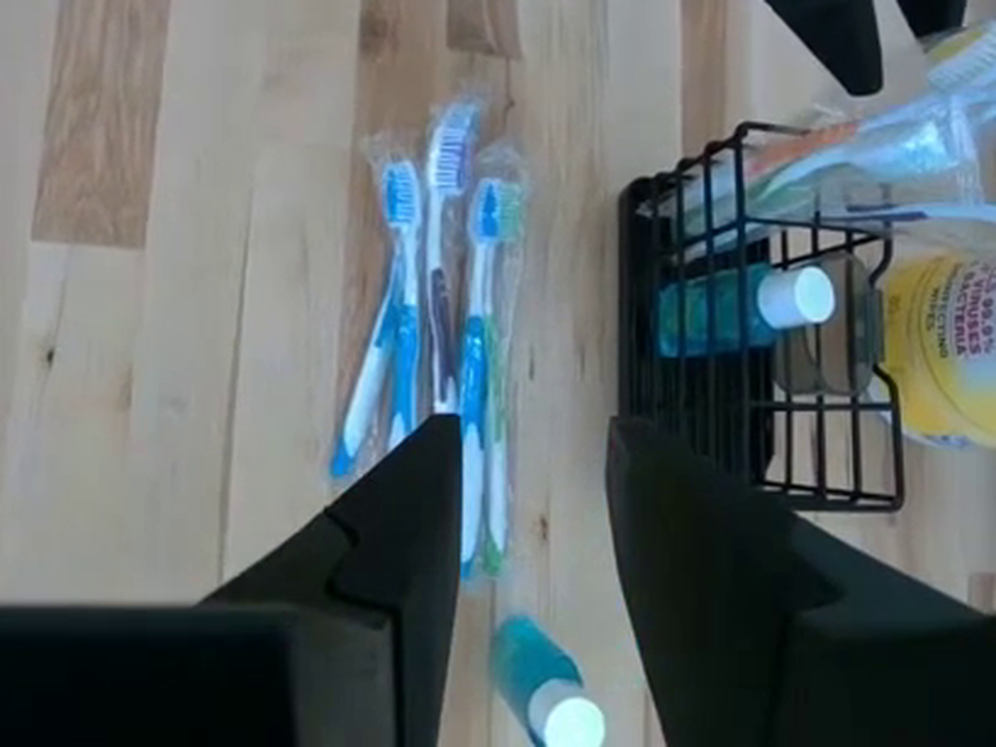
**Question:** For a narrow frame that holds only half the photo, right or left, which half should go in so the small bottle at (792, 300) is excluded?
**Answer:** Left

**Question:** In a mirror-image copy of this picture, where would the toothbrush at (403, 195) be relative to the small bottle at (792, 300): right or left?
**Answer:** Right

